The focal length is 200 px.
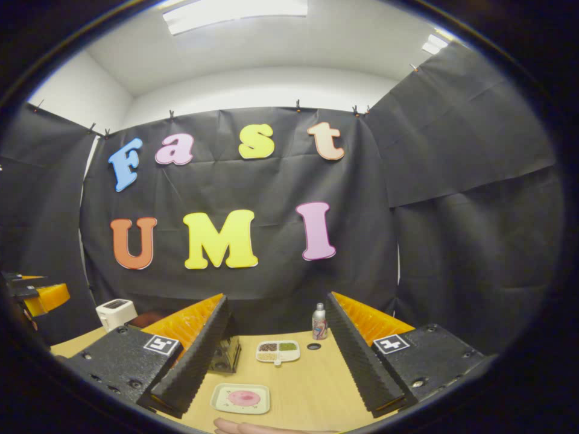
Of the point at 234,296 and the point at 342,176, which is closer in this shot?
the point at 234,296

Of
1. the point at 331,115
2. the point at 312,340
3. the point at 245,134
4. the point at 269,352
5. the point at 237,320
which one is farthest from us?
the point at 331,115

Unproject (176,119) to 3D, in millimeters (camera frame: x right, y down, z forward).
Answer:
(-695, -708, 918)

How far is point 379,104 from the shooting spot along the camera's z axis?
942 mm

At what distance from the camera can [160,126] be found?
34.62 inches

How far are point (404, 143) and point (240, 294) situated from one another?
3.901 feet

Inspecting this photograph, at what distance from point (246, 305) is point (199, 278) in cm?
26.7

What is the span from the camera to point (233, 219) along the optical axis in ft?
2.92

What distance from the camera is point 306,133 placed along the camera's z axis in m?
1.04

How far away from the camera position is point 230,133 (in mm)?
959

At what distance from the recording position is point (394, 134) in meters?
0.88

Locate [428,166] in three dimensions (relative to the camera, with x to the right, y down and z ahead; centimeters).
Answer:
(63.9, -26.1, 68.5)

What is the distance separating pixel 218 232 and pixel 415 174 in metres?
1.01

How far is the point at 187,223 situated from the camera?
2.756 feet

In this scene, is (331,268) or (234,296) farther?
(331,268)

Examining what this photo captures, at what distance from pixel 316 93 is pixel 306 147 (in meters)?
0.73

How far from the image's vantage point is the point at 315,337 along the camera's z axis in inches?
25.62

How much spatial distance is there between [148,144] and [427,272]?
1.68 m

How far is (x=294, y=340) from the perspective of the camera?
0.65 m

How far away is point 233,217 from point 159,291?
0.57 meters

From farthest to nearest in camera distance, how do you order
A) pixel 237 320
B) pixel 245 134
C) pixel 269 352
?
pixel 245 134 → pixel 237 320 → pixel 269 352

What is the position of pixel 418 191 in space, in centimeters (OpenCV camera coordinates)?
(62.1, -13.7, 76.8)

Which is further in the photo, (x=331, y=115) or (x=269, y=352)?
(x=331, y=115)
